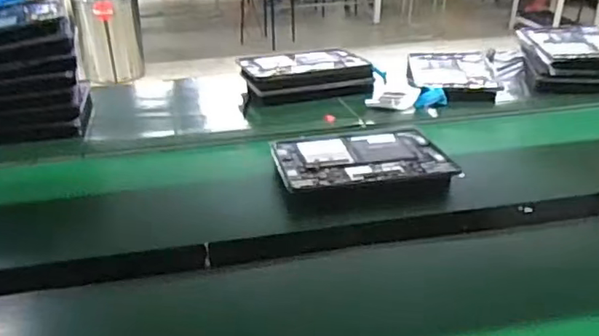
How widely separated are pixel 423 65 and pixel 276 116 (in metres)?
0.375

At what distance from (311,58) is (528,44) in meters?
0.476

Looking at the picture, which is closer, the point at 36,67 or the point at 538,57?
the point at 36,67

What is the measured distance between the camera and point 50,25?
37.17 inches

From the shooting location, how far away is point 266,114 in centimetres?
113.0

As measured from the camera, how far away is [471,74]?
1.224 metres

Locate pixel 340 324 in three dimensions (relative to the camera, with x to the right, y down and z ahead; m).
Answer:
(0.068, 0.267, 0.952)

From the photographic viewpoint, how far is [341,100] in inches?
45.55

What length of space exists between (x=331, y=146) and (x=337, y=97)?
0.278m

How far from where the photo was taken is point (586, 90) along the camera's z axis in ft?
3.910

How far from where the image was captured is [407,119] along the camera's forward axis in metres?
1.115

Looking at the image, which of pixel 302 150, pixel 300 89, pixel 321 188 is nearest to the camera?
pixel 321 188

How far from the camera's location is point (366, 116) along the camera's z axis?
1.106 meters

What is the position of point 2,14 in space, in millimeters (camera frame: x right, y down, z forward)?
(-553, -285, 1036)

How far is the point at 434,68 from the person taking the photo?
126.2cm

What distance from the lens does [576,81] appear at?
3.904ft

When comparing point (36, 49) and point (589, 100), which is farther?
point (589, 100)

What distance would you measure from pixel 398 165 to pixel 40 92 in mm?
612

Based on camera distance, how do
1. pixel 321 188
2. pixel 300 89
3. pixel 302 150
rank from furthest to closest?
pixel 300 89 > pixel 302 150 > pixel 321 188

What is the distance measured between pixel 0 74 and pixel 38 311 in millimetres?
461

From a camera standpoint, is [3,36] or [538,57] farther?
[538,57]

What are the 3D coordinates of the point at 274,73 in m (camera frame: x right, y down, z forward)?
(-0.051, -0.188, 1.143)

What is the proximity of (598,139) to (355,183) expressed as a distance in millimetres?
645
